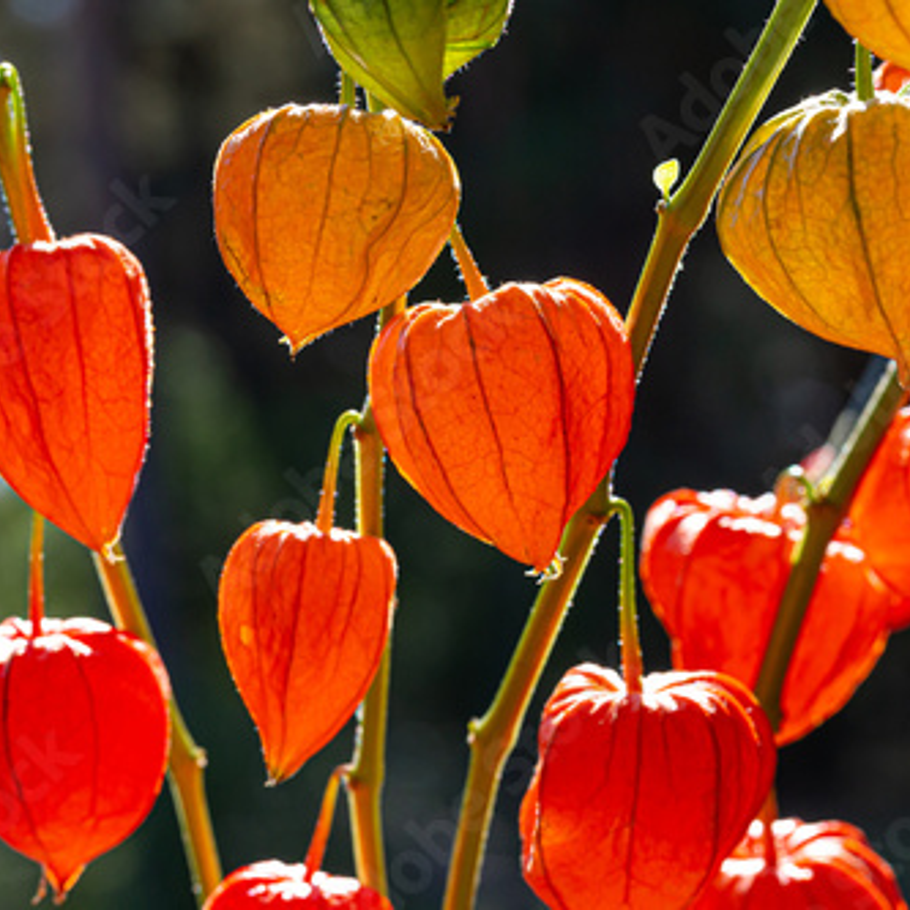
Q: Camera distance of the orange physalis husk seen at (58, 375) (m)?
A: 0.396
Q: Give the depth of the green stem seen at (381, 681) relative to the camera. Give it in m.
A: 0.467
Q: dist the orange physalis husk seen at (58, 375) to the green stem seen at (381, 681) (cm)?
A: 10.5
